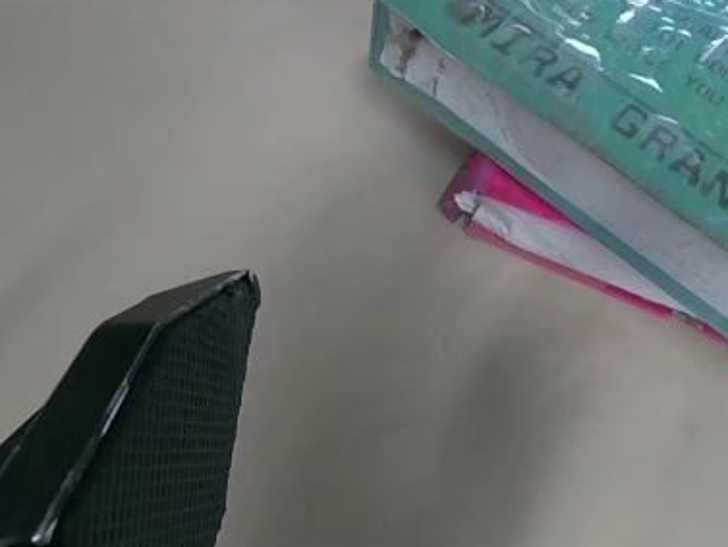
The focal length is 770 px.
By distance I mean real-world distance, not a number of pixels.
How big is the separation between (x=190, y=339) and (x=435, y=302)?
157mm

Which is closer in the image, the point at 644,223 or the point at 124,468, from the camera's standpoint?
the point at 124,468

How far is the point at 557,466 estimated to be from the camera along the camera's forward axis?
0.211 meters

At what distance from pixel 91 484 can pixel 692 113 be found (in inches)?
7.47

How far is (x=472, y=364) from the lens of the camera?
0.742ft

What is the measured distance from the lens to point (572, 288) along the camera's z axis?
24.1 cm

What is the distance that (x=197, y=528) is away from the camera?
0.082 meters

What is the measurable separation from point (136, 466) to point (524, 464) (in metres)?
0.159

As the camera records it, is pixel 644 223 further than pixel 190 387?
Yes

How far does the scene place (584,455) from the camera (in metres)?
0.213

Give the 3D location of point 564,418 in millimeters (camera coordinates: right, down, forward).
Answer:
(59, 42, 220)

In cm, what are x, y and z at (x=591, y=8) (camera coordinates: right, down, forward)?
(6.8, -7.9, 21.7)

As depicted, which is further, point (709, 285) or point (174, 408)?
point (709, 285)

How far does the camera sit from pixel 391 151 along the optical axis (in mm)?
259

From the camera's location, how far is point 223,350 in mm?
93

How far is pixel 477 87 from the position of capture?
0.685ft

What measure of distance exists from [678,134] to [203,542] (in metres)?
0.168

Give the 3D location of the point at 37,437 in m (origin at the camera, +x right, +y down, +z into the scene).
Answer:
(-0.027, 0.014, 0.068)

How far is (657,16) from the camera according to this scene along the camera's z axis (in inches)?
8.56

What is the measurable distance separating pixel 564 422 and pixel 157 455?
0.545 ft

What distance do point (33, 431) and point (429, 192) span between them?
0.642 feet
